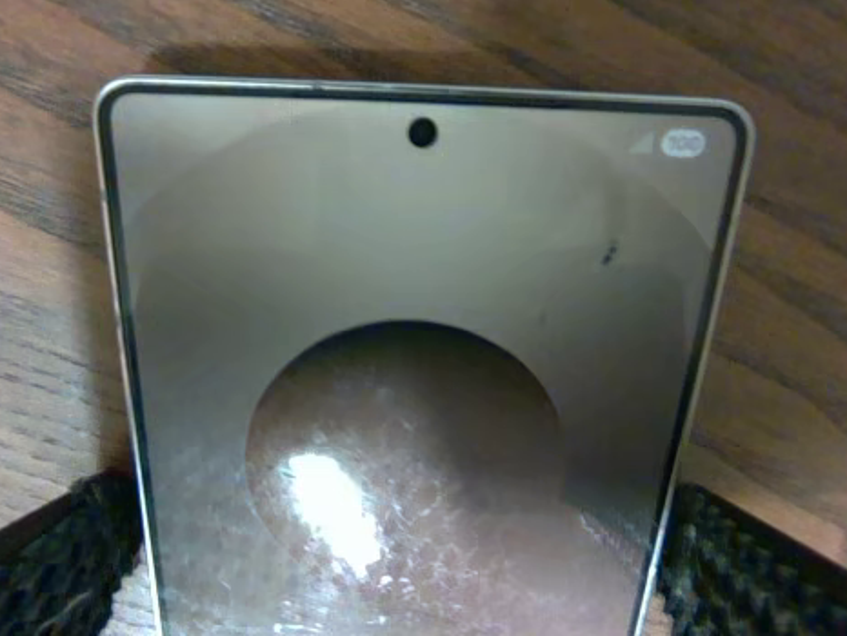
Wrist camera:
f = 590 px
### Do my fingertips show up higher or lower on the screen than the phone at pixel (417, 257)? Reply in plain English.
The fingertips are lower in the image.

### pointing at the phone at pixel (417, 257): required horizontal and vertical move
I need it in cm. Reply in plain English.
To aim the arm at the phone at pixel (417, 257), jog it 0.4 cm to the right and 4.4 cm up.

